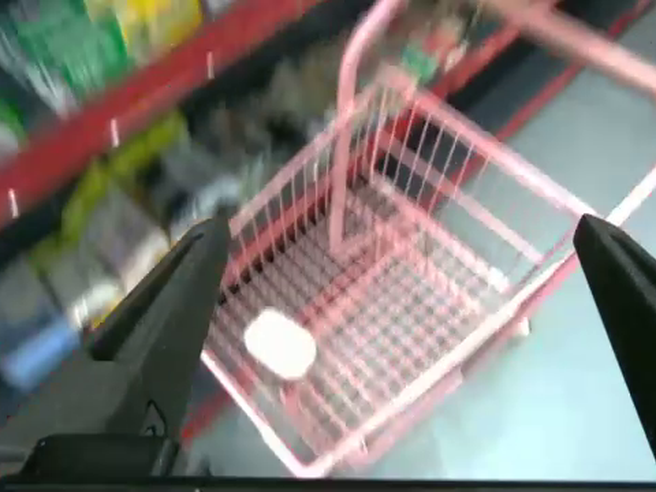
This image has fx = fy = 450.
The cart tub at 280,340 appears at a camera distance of 0.628 metres.
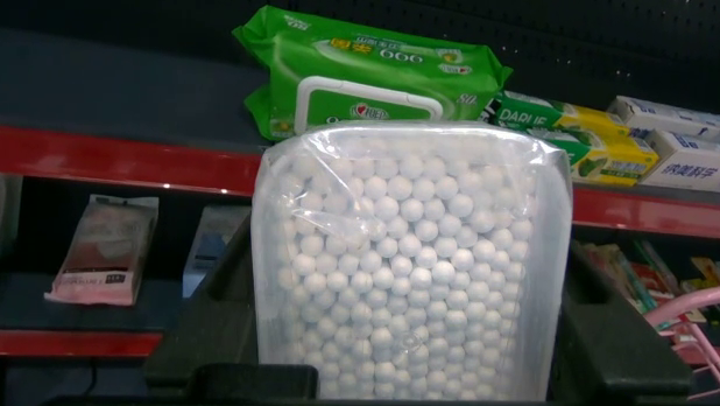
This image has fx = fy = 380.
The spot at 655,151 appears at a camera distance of 0.437 metres.
